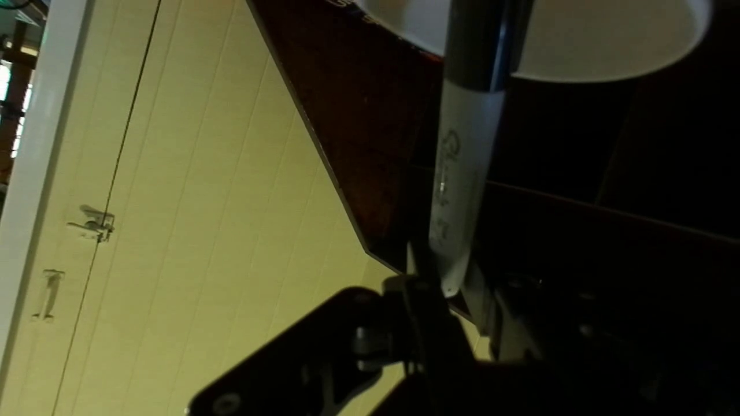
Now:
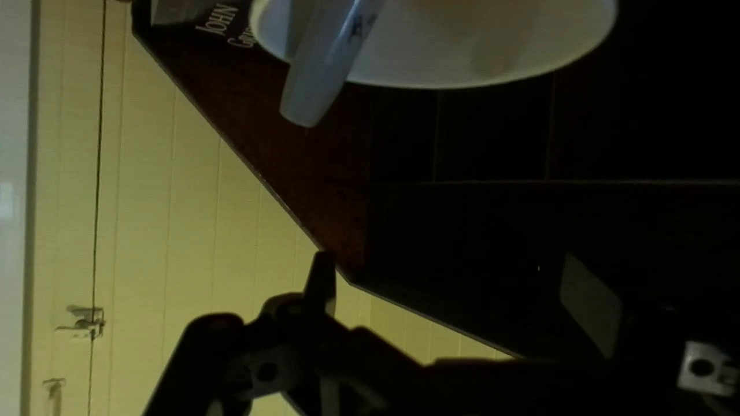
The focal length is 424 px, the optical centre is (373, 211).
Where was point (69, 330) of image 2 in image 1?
[79, 228]
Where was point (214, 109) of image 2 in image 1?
[286, 56]
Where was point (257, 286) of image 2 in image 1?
[264, 226]
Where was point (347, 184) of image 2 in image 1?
[389, 158]
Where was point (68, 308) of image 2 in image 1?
[81, 207]
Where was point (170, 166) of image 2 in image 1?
[208, 94]
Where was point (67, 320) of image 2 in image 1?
[79, 219]
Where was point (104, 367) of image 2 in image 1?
[104, 271]
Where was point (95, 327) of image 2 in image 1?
[103, 231]
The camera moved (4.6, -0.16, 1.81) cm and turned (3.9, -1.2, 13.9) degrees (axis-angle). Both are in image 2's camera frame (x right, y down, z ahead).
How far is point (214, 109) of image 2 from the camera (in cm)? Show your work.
Match in image 1: (286, 56)
Lens distortion: small
Corrected for the turn = (286, 56) rotated by (-3.9, 1.2, -13.9) degrees = (266, 112)
Disparity in x = 266 − 214 = 52 px
Pixels from centre = 266 − 373 = -107 px
Depth = (focal length × move right − pixels from centre × move ahead) / disparity = (424 × 4.6 − (-107) × 1.81) / 52 = (1950.4 − (-193.67)) / 52 = 2144.07 / 52 = 41.2 cm
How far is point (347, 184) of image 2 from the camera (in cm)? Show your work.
Match in image 1: (389, 158)
Lens distortion: small
Corrected for the turn = (389, 158) rotated by (-3.9, 1.2, -13.9) degrees = (388, 183)
Disparity in x = 388 − 347 = 41 px
Pixels from centre = 388 − 373 = 15 px
Depth = (focal length × move right − pixels from centre × move ahead) / disparity = (424 × 4.6 − 15 × 1.81) / 41 = (1950.4 − 27.15) / 41 = 1923.25 / 41 = 46.9 cm
